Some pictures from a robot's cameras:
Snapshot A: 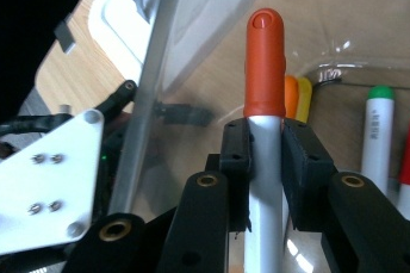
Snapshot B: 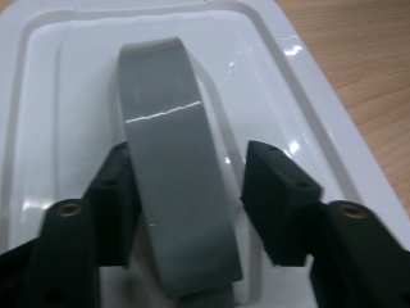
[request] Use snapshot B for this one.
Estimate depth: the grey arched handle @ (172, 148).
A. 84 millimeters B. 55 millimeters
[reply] A
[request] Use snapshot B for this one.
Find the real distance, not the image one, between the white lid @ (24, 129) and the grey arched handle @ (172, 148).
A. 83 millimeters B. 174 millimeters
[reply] A
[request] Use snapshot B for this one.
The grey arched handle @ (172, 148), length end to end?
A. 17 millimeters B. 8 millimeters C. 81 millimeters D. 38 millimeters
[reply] C
